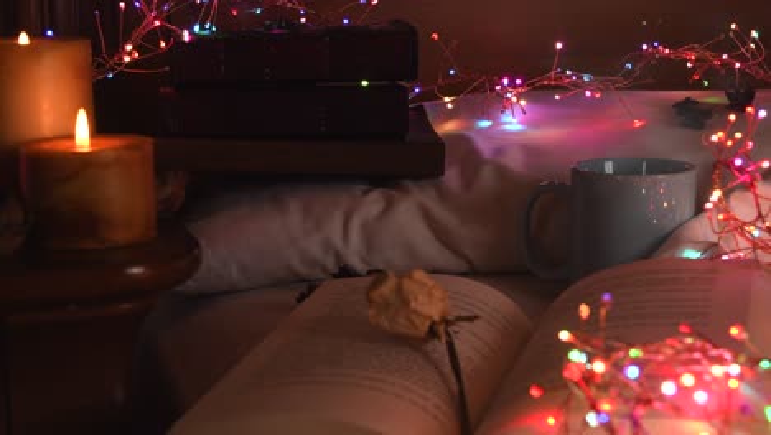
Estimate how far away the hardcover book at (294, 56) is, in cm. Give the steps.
Edge pixels: (169, 55), (418, 50)
Real size ≈ 22.5 cm
Size in pixels = √((418 − 169)² + (55 − 50)²) = 249 px
Focal length ≈ 1100 px
Depth = focal length × real size / size in pixels = 1100 × 22.5 / 249 = 99.4 cm
